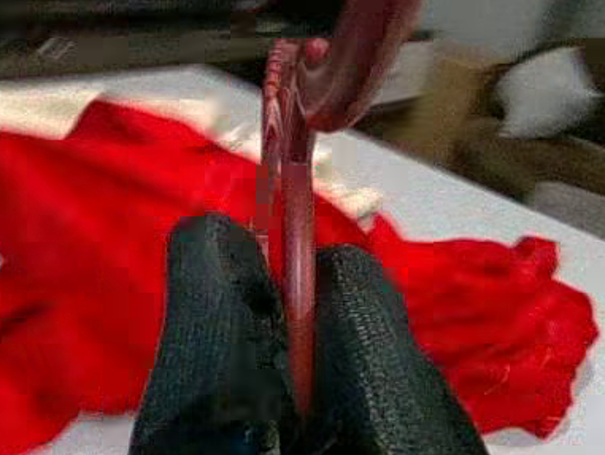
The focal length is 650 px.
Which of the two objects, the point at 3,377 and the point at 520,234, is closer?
the point at 3,377

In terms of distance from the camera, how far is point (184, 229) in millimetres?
87

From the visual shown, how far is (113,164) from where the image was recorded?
36.9 centimetres

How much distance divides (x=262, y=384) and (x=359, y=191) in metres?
0.549

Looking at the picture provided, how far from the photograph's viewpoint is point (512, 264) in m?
0.443

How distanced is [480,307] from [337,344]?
347 millimetres

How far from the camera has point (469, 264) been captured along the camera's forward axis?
1.447 feet

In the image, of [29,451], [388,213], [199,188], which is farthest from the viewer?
[388,213]

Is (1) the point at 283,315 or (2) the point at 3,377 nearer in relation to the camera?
(1) the point at 283,315

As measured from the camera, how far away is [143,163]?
1.232 feet

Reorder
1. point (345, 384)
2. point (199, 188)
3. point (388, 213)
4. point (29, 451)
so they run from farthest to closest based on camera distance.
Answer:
point (388, 213)
point (199, 188)
point (29, 451)
point (345, 384)

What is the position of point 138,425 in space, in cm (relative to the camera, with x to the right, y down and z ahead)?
(-1.6, 2.0, 6.2)

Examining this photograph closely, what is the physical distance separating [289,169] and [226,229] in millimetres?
12

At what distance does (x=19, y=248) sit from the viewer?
35.4cm

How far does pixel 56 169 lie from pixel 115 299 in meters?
0.097

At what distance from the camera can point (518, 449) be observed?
0.357m

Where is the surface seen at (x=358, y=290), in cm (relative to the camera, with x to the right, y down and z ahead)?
(0.6, 0.7, 7.7)

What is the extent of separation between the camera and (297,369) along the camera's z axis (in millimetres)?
72

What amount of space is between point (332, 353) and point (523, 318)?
363 millimetres

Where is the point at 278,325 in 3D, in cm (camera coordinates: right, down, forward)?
(-0.3, 1.1, 7.1)

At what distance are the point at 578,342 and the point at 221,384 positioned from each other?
41.1 centimetres

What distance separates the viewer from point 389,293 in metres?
0.080

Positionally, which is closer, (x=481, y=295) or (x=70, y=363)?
(x=70, y=363)
